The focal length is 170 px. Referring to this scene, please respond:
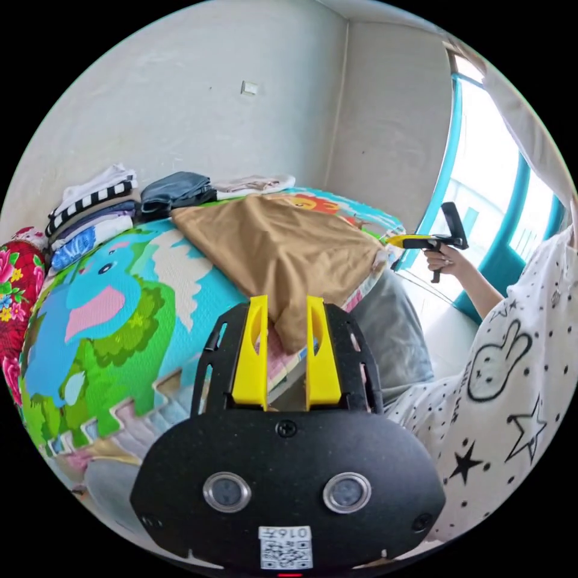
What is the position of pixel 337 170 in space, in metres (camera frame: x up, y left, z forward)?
(1.476, -0.561, 1.658)

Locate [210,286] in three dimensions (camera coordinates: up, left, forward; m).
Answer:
(0.014, 0.147, 0.293)

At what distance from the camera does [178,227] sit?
0.478 meters

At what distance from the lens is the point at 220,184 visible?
2.852ft

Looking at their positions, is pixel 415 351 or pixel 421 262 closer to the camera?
pixel 415 351

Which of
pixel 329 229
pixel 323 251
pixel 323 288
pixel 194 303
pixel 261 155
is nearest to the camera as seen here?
pixel 194 303

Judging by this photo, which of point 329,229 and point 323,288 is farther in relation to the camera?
point 329,229

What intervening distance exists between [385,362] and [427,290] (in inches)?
69.76

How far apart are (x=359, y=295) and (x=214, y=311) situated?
369 mm

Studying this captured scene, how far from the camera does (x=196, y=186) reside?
0.607 metres

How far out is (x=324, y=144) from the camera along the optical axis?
143.4 centimetres

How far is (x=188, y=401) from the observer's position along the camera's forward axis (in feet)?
0.618

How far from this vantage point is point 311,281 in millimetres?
305

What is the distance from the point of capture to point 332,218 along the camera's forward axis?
0.524 m

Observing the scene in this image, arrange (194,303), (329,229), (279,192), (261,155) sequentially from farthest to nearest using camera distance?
(261,155) > (279,192) > (329,229) > (194,303)

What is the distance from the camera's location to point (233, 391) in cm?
6.2

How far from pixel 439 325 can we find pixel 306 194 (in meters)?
1.644

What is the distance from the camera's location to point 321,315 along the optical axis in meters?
0.100

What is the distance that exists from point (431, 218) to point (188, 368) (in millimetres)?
2176

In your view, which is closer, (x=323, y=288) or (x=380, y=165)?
(x=323, y=288)

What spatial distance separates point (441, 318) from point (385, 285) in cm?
150.5

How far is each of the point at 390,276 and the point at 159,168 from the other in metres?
1.323

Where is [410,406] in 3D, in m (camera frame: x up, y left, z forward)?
(-0.245, -0.265, 0.268)
